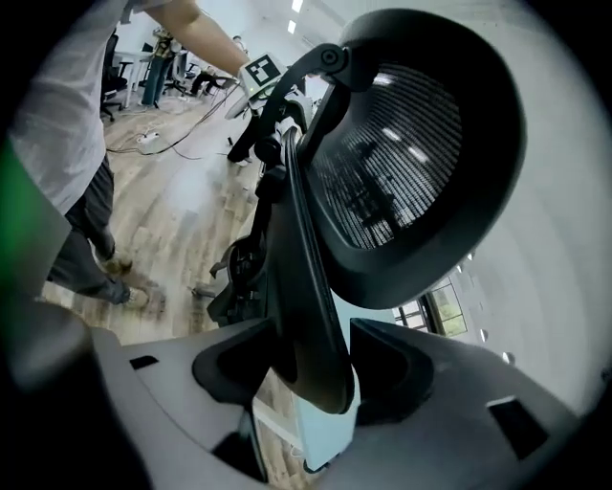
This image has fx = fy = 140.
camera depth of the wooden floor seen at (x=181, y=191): 1.07 meters.
